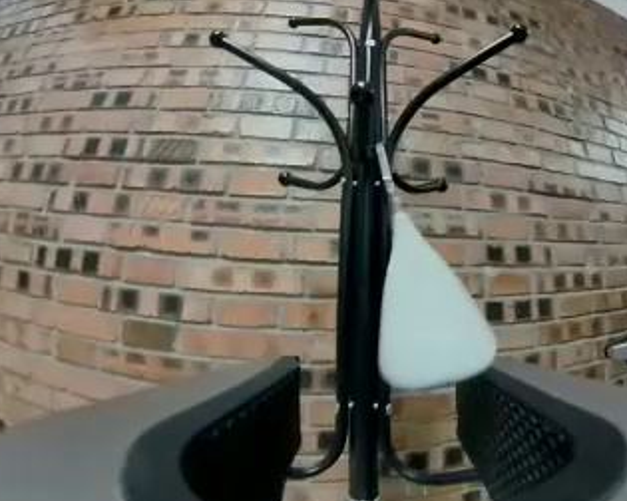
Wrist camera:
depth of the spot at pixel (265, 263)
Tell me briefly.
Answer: 56.6 cm, roughly.
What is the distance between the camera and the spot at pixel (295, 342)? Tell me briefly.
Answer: Estimated at 54.8 cm.
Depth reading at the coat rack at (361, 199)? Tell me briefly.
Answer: Close to 30.8 cm.
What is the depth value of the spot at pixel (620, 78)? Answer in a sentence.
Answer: Its depth is about 62.2 cm.
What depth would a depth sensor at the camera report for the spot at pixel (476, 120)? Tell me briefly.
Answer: Looks like 59.7 cm.
